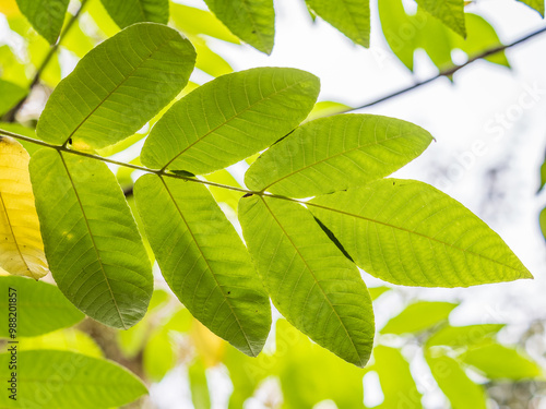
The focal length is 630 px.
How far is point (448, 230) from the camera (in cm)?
31.5
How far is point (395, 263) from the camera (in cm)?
32.0
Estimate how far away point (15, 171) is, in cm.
32.0
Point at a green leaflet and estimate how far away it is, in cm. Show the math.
Location: (416, 236)
Endpoints: (311, 201), (530, 273)
Apparent size = √((530 − 311)² + (273 − 201)²) = 231 px
Real size ≈ 11.5 cm
Distance from the camera = focal length × real size ÷ apparent size = 630 × 11.5 ÷ 231 = 31.4 cm
